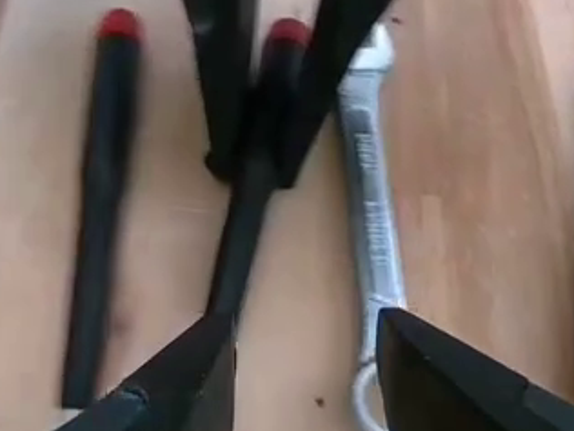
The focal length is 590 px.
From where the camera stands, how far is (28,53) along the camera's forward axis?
17.5 centimetres

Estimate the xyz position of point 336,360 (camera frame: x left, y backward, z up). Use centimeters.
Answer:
(-1.2, -14.4, -3.6)

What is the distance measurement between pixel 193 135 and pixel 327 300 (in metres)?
0.06

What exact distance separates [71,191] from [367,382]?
0.300ft

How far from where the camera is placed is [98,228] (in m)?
0.15

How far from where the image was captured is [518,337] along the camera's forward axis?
0.15 meters

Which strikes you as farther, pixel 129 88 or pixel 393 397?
pixel 129 88

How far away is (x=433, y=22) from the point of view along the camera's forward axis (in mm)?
200

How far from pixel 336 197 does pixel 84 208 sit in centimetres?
6.8

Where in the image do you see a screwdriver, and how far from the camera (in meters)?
[251,217], 0.151 meters

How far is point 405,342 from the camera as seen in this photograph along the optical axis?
91mm

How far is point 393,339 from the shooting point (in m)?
0.10

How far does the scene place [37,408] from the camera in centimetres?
13.0

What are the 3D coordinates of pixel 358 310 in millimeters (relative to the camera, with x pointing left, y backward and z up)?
(-18, -150, -24)

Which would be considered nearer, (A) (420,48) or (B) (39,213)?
(B) (39,213)

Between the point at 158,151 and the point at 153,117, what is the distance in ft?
0.04

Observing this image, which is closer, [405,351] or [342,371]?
[405,351]

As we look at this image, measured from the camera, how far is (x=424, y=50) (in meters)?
0.19
